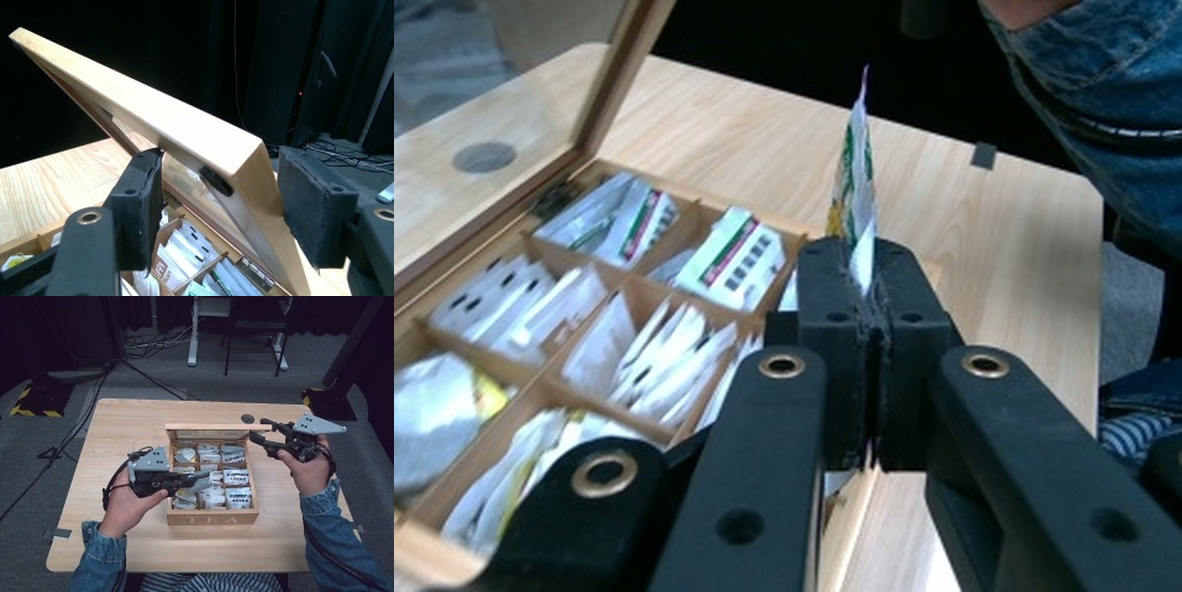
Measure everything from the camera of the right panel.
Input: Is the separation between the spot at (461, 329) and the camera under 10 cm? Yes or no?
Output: No.
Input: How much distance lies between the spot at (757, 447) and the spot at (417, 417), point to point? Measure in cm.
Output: Roughly 22.7 cm in a straight line.
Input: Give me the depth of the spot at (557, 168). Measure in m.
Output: Maybe 0.314 m.
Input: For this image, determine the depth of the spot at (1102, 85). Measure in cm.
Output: 26.7 cm or so.
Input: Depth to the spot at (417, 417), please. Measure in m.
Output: I'd estimate 0.229 m.
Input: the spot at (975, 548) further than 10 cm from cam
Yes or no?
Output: No.
